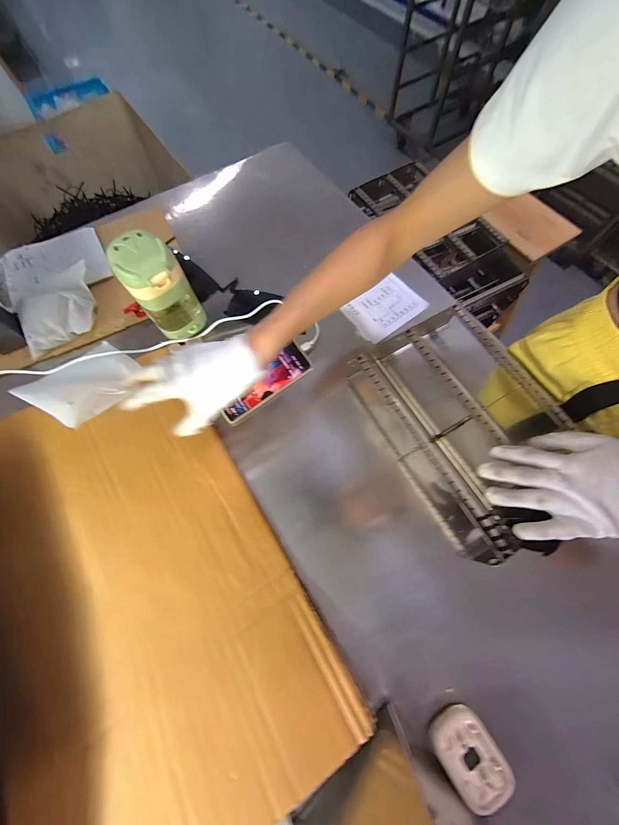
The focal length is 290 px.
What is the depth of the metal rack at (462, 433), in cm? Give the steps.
Edges: (368, 348), (519, 550)
Actual span ≈ 38.5 cm
Span in pixels = √((519 - 368)² + (550 - 348)²) = 252 px
Distance = focal length × actual span / span in pixels = 290 × 38.5 / 252 = 44.3 cm
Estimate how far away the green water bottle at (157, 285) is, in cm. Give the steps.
Edges: (120, 235), (200, 333)
Actual span ≈ 19.0 cm
Span in pixels = √((200 - 120)² + (333 - 235)²) = 127 px
Distance = focal length × actual span / span in pixels = 290 × 19.0 / 127 = 43.4 cm
